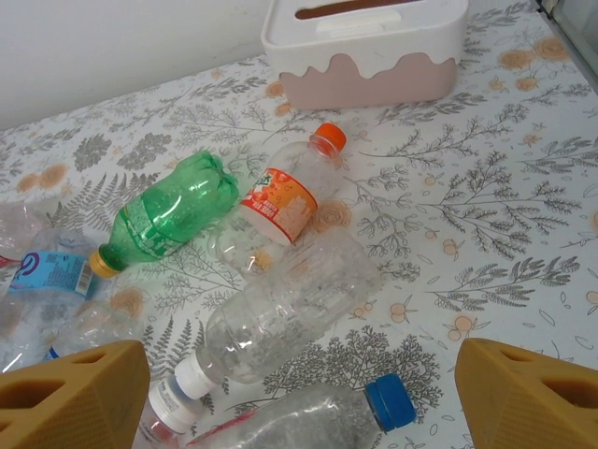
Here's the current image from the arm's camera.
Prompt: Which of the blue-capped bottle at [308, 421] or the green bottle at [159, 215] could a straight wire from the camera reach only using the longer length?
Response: The green bottle

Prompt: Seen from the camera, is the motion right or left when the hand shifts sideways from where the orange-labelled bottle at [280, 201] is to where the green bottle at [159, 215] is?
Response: Left

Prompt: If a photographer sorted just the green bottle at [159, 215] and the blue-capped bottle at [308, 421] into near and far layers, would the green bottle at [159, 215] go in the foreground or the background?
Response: The background

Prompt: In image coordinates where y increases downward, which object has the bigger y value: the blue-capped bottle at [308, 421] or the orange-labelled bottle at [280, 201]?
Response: The blue-capped bottle

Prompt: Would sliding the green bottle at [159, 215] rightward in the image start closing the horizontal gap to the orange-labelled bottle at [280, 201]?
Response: Yes

